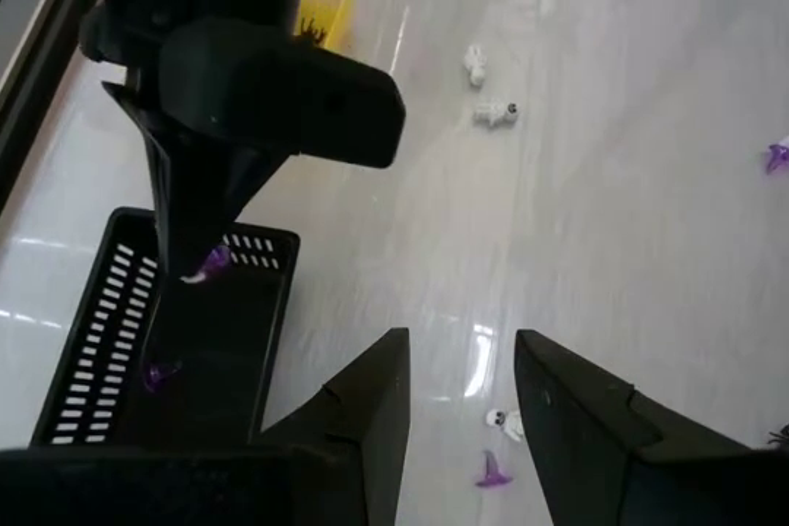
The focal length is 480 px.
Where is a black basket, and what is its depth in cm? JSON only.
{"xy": [205, 326], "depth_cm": 31.1}
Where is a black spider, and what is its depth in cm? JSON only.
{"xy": [783, 437], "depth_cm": 32.7}
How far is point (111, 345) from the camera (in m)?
0.280
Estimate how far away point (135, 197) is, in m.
0.337
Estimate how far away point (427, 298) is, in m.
0.334
